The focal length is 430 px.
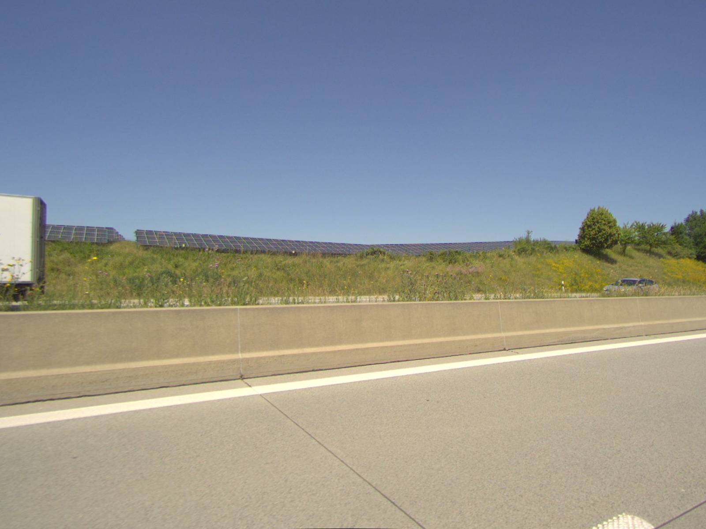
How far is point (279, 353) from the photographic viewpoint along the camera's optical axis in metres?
5.98

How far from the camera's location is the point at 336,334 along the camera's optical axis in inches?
258

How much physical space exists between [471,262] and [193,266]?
28059mm

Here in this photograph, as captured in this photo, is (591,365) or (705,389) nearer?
(705,389)

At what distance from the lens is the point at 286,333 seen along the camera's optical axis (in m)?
6.13

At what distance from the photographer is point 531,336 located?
28.7 ft

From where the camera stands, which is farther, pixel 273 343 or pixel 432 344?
pixel 432 344

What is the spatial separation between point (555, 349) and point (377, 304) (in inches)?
145

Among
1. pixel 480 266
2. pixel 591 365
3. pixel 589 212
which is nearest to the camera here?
pixel 591 365

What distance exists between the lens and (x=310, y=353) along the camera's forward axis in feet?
20.3

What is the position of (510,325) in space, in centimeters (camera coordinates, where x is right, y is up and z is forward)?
(307, -115, 848)

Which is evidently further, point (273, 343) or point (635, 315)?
point (635, 315)

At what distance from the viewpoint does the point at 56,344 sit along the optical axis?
4.75 meters

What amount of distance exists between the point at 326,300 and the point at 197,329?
2345 mm

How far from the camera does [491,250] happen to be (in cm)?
4980

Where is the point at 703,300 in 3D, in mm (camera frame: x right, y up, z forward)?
(10346, -1036, 12920)

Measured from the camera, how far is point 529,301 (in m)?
8.88

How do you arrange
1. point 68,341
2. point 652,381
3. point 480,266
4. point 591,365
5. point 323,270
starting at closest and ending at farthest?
point 68,341, point 652,381, point 591,365, point 323,270, point 480,266

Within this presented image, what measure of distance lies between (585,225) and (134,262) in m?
57.7

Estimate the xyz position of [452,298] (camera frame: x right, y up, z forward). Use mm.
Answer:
(1925, -630, 8405)

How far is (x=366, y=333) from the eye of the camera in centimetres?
678

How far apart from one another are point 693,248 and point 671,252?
17.4 feet

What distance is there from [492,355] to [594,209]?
62.9 meters
